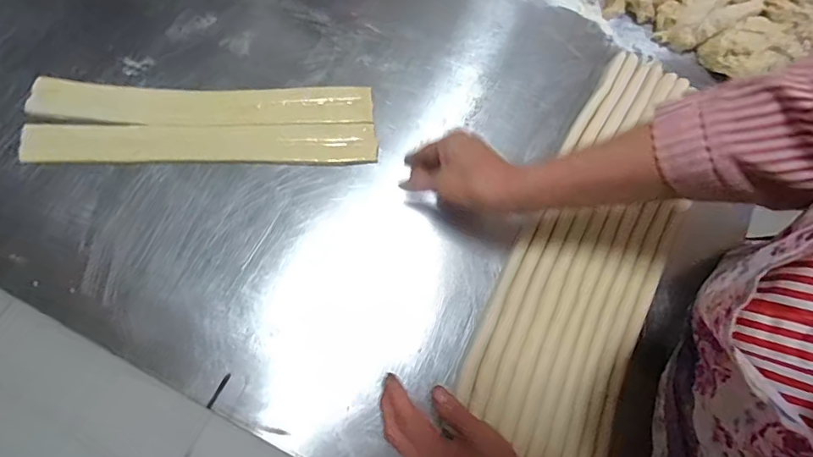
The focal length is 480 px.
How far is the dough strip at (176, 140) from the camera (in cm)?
51.8
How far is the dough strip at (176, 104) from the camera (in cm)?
53.1
